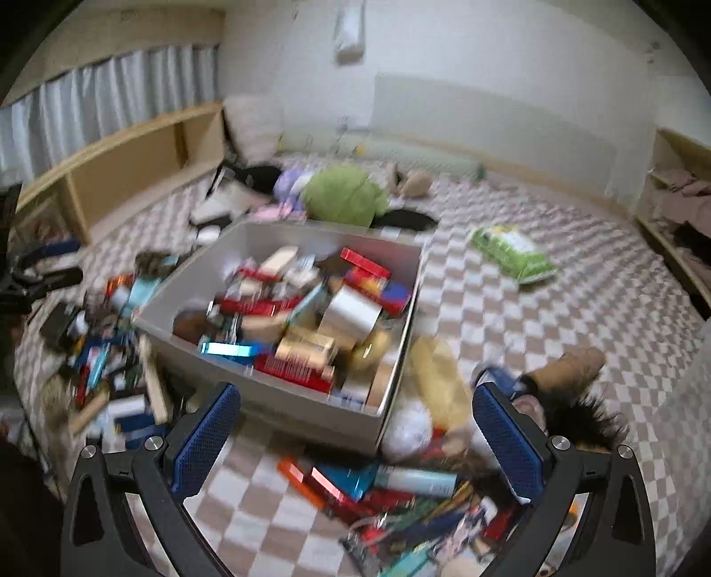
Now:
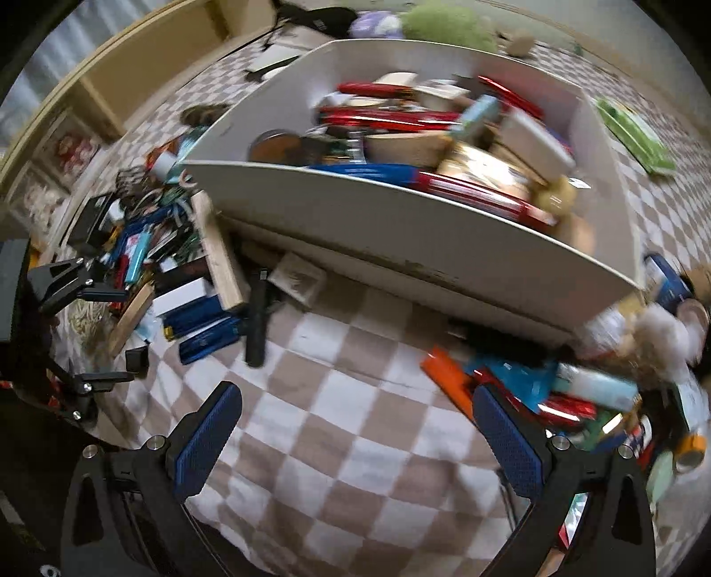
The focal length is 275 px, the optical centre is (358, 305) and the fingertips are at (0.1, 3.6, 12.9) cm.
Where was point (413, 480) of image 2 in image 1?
[274, 542]
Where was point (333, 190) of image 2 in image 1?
[209, 369]
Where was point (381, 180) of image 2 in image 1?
[236, 361]
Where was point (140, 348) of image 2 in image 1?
[97, 436]
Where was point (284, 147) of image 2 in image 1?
[194, 325]
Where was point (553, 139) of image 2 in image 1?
[374, 306]
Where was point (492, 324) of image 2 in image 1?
[324, 442]
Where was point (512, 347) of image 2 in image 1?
[340, 456]
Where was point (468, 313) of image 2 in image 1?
[305, 435]
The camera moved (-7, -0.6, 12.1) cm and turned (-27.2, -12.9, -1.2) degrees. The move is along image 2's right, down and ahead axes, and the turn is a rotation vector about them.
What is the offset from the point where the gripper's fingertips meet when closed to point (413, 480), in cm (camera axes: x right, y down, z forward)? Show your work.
Match in image 1: (274, 542)
Lens distortion: too large to triangulate
Depth ≈ 16.2 cm
Right of the camera ≈ 3.9 cm
Down from the camera ≈ 12.3 cm
Offset = (right, down, depth) − fingertips = (3.9, 12.3, 16.2) − (0.1, 3.6, 12.9) = (3.8, 8.7, 3.3) cm
Would closing now pinch that exact spot? no
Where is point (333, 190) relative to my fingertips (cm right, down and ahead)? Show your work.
Match in image 1: (209, 369)
Lens distortion: too large to triangulate
Depth ≈ 12.9 cm
Right of the camera ≈ -1.3 cm
Down from the camera ≈ -5.7 cm
Offset = (right, down, depth) − fingertips = (-1.3, -5.7, 12.9) − (0.1, 3.6, 12.9) = (-1.4, -9.3, 0.0) cm
Would closing now pinch that exact spot? no
